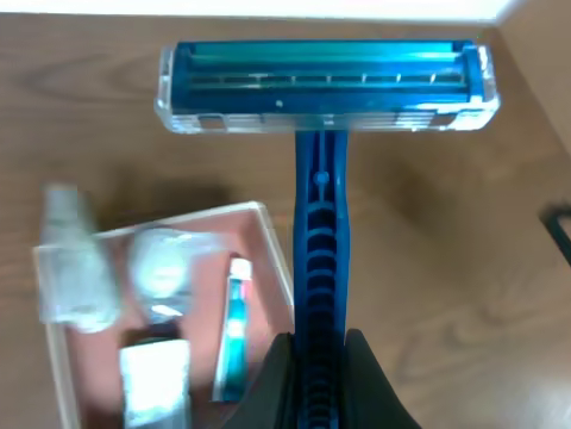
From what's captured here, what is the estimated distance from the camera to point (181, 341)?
38.2 cm

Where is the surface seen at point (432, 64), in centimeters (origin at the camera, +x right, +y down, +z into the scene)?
(2.5, -2.6, 6.5)

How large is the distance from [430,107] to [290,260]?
1.367 ft

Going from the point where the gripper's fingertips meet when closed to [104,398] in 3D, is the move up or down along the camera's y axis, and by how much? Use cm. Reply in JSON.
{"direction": "down", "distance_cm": 13.8}

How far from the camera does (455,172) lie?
0.62m

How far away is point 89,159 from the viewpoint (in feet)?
1.47

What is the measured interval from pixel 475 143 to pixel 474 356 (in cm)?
36.3

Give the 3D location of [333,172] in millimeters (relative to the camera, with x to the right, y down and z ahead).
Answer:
(9, -8, 73)

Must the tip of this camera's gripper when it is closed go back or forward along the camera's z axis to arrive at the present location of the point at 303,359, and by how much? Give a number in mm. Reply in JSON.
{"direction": "back", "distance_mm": 17}

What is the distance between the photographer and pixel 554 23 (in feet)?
2.32

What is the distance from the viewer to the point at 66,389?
0.29m

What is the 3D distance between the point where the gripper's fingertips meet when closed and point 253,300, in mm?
356

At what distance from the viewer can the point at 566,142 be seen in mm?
731

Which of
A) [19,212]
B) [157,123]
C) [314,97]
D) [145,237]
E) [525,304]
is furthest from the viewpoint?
[525,304]

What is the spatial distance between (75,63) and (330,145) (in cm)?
52.0

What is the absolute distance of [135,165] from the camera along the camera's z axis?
46.2cm

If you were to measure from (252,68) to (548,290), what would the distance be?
68.9 centimetres

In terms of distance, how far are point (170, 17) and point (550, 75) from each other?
0.71 m

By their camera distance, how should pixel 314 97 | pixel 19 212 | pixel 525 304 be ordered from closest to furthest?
1. pixel 314 97
2. pixel 19 212
3. pixel 525 304

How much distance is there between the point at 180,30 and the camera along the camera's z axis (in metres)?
0.55

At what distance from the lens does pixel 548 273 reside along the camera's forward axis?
601 millimetres

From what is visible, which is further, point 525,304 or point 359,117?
point 525,304

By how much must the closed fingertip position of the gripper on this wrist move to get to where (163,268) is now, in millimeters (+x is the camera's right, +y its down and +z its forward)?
(-95, 6, 198)

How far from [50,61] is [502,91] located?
768 mm

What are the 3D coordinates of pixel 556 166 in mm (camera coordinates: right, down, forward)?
(523, -93, 710)

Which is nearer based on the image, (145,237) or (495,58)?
(145,237)
